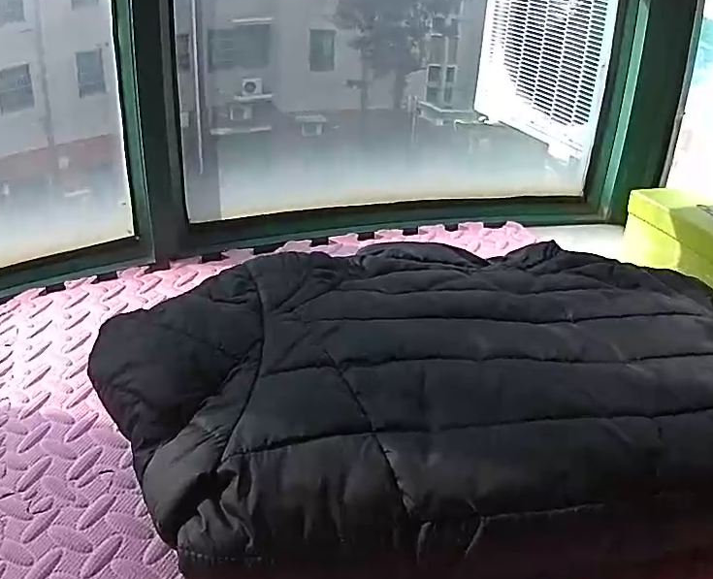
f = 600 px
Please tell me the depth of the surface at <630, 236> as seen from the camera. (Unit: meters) Around 0.559 meters.
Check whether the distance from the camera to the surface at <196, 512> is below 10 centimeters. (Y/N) N.
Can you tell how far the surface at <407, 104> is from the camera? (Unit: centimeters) Around 58.6 centimeters.
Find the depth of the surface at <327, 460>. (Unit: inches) Around 9.2 inches.
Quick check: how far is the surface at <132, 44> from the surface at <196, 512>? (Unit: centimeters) Around 39.5 centimeters.
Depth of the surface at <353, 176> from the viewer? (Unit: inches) Around 24.0 inches.
